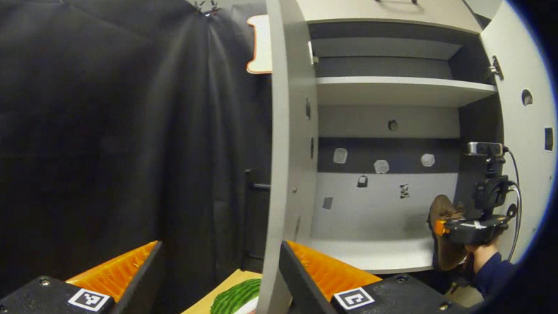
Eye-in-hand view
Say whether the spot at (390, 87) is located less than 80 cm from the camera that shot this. yes
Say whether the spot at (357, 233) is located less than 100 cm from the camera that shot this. yes
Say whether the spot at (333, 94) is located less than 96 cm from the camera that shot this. yes
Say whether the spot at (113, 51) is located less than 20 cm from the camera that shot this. no
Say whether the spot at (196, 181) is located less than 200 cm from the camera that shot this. yes
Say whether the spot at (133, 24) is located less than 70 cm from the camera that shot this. yes
